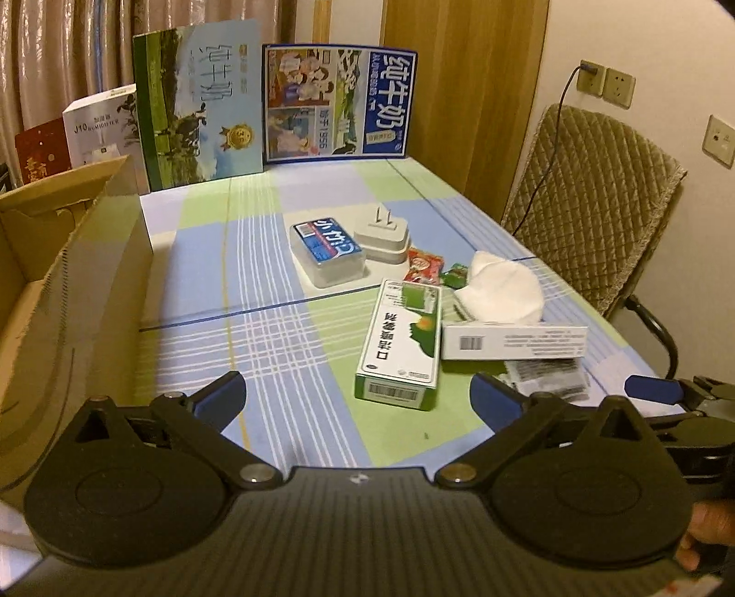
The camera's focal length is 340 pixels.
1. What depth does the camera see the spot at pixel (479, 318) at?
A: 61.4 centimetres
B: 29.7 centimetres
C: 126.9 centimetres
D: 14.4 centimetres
B
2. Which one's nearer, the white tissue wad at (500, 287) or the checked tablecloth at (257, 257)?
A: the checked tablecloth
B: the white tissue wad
B
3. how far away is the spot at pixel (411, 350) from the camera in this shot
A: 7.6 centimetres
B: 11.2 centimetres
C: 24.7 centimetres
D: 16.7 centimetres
C
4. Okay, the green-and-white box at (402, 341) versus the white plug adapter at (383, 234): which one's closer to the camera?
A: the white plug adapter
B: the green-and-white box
B
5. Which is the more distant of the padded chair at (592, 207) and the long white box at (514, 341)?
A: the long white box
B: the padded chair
B
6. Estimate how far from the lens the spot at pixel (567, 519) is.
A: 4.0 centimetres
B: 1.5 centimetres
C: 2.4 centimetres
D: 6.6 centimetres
A
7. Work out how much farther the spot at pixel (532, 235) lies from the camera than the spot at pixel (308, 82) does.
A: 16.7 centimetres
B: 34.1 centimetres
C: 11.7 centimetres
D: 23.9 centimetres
B
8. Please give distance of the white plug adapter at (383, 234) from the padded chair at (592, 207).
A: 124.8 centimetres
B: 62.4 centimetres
B
